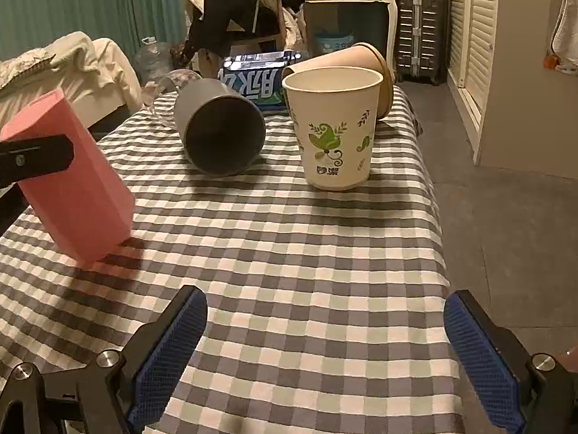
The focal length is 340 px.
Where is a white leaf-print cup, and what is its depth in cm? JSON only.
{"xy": [335, 128], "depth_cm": 22.0}
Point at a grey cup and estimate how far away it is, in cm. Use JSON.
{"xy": [221, 130], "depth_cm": 31.1}
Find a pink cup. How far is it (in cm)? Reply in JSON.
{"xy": [72, 188], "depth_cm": 14.3}
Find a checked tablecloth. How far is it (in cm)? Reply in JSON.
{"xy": [305, 269], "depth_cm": 19.3}
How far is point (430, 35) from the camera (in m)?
2.006
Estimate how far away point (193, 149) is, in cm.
27.7
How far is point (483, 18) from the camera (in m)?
1.295
